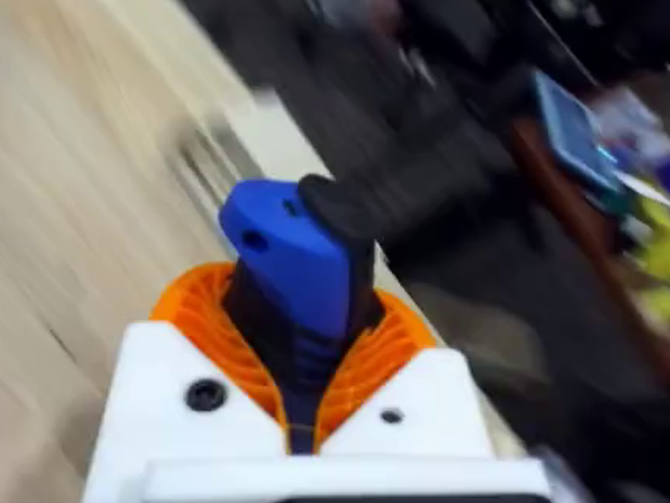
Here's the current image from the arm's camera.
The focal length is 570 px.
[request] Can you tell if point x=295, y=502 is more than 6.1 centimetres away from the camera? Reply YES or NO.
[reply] YES.
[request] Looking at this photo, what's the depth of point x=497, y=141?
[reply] 316.5 centimetres.
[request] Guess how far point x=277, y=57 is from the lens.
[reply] 225.6 centimetres.
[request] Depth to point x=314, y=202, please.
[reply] 16.3 centimetres.
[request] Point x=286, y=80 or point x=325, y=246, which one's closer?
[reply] Point x=325, y=246.
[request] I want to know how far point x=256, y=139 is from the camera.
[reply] 47.5 centimetres.
